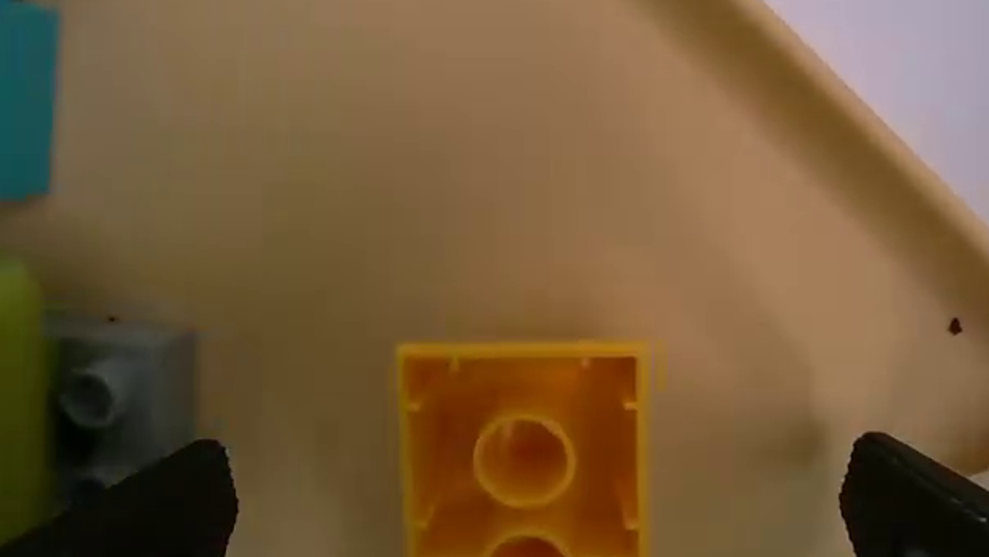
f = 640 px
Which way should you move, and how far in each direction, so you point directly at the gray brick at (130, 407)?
6.6 centimeters left, 0.4 centimeters up
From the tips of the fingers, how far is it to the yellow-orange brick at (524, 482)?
0.5 centimeters
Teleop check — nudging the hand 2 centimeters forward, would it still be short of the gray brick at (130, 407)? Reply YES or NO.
NO
